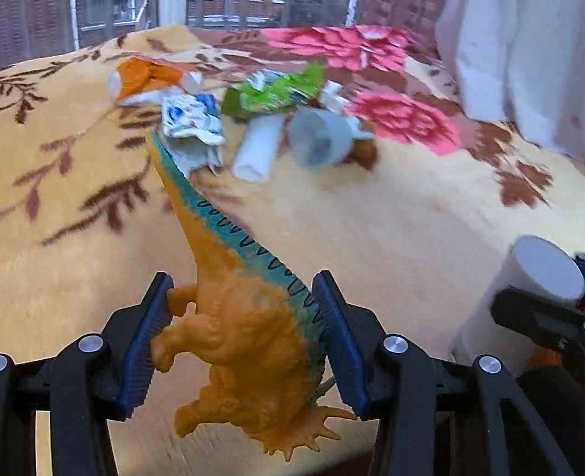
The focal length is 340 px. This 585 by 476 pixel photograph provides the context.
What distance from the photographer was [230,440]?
0.148 metres

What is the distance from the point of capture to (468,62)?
516 millimetres

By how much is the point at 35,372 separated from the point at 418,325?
0.205 metres

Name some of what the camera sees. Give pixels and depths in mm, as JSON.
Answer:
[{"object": "orange toy dinosaur", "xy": [243, 337], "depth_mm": 84}]

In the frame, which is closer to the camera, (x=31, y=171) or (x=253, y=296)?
(x=253, y=296)

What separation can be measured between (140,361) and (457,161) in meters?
0.455

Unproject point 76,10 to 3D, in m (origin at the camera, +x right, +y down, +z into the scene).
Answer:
(-0.477, -0.508, 0.509)

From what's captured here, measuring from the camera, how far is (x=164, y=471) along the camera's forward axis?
13.2cm

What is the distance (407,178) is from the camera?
36.4cm

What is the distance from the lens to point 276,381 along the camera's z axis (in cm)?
9.2

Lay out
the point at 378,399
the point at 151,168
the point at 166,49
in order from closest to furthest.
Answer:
the point at 378,399 → the point at 151,168 → the point at 166,49

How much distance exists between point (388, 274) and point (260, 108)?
21.5 centimetres

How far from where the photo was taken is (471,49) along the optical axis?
0.509 metres

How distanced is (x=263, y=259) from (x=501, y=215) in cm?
32.4

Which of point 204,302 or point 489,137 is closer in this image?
point 204,302

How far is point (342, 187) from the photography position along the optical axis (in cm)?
33.3

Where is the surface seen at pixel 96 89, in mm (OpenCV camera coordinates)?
(-272, -205, 379)

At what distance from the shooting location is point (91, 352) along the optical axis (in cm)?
6.8
